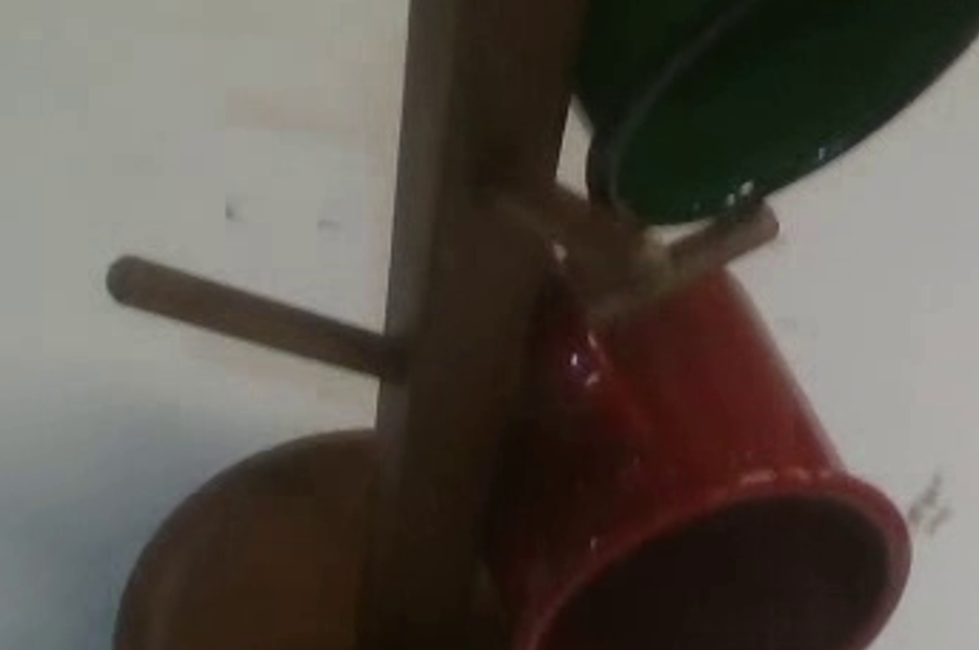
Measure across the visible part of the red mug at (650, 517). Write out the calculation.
True size ~ 8.5 cm
Edges: (485, 547), (859, 480)
Apparent size = sqrt((859 - 485)**2 + (547 - 480)**2) = 380 px
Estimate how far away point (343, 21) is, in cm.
61.6
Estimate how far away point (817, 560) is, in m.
0.410
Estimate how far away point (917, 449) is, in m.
0.551
